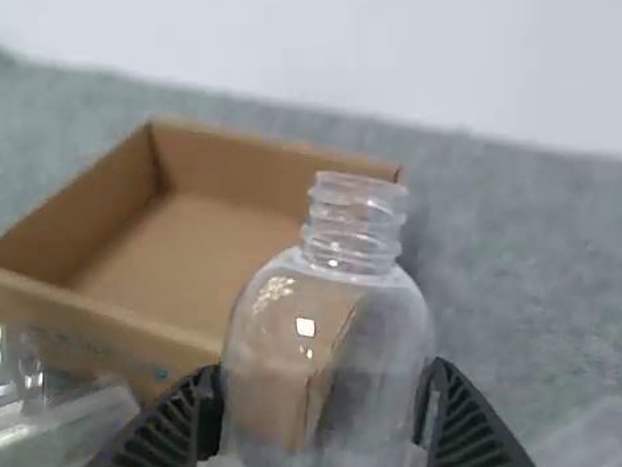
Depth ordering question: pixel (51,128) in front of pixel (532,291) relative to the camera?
No.

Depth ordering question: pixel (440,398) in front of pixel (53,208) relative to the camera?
Yes.

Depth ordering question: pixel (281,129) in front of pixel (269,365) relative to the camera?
No.

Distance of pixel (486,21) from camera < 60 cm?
Yes.

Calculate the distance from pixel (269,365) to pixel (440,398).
3.4 cm.

